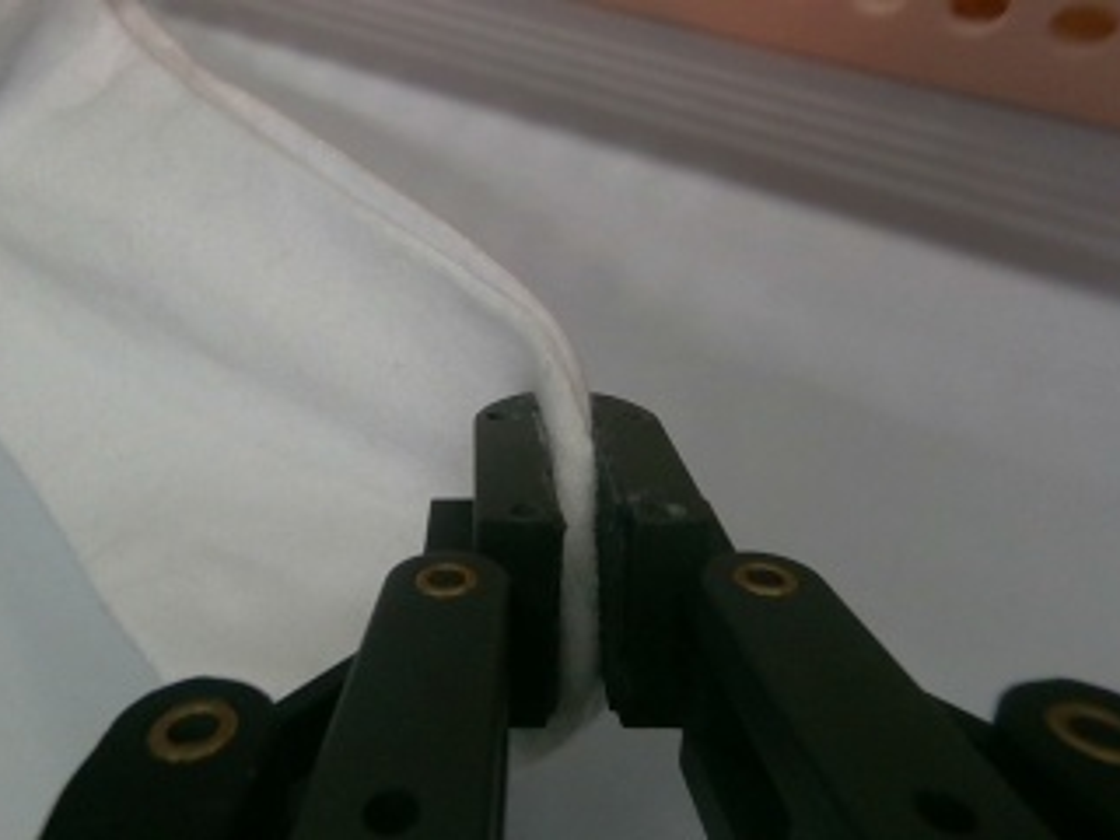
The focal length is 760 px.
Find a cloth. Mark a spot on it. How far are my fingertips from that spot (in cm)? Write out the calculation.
Where the fingertips would meet: at (558, 464), depth ≈ 11.2 cm
Cloth: at (225, 341), depth ≈ 14.0 cm
Forward = object depth − fingertip depth = 14.0 − 11.2 = 2.8 cm
Right of the fingertips ≈ -5.9 cm
Down from the fingertips ≈ -2.1 cm
Straight-line distance = √(forward² + right² + down²) = √(2.8² + (-5.9)² + (-2.1)²) = 6.9 cm
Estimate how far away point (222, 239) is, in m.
0.15
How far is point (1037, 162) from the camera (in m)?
0.14
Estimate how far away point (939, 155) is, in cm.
14.0
